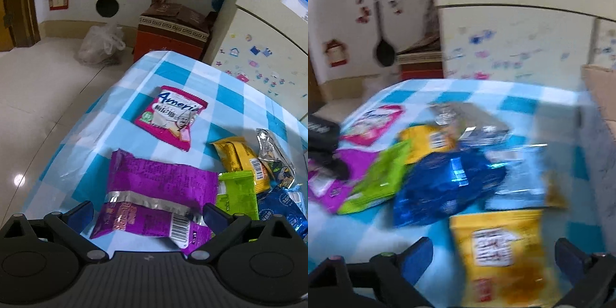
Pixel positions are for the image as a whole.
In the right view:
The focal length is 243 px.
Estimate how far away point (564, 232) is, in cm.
19.2
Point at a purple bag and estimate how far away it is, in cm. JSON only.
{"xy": [322, 184], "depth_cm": 18.2}
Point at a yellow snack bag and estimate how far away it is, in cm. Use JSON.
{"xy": [503, 252], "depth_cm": 13.8}
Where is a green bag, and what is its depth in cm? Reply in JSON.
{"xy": [380, 177], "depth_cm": 19.7}
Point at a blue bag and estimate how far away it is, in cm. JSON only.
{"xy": [445, 187], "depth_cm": 17.5}
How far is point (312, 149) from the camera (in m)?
0.149
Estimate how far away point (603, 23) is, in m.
0.295
